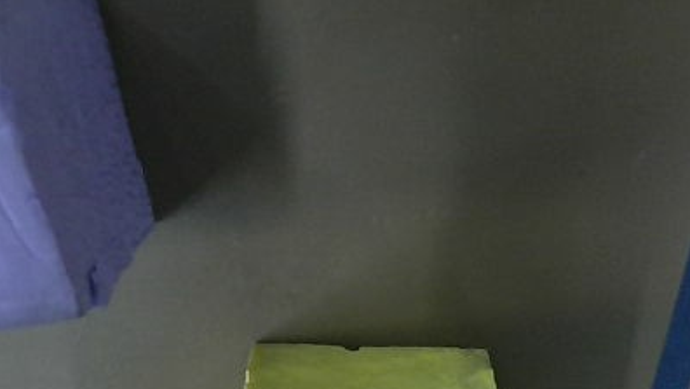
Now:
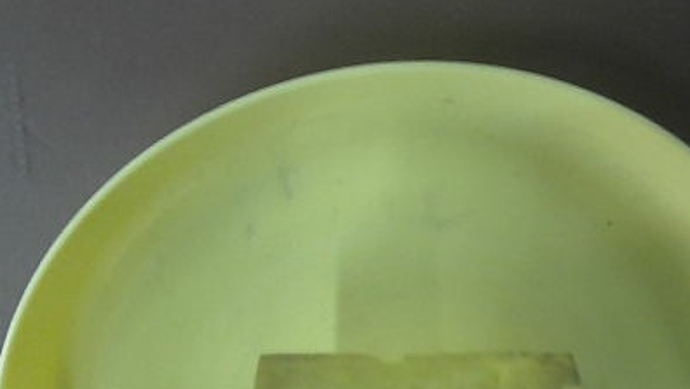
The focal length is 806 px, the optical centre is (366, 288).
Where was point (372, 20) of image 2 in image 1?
out of view
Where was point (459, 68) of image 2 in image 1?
out of view
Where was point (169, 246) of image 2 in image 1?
out of view
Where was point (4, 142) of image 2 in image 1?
out of view
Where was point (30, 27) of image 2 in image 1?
out of view
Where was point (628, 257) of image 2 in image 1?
out of view
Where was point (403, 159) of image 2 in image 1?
out of view
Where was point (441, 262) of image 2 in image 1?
out of view
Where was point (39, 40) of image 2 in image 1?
out of view
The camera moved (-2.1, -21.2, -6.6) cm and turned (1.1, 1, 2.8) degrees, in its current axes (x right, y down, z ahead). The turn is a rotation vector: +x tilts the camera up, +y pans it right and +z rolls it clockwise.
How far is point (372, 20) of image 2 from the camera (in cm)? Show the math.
In image 1: out of view, so can't triangulate
Depth by eye ≈ 16.9 cm
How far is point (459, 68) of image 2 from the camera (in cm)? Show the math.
In image 1: out of view, so can't triangulate
Depth by eye ≈ 15.8 cm
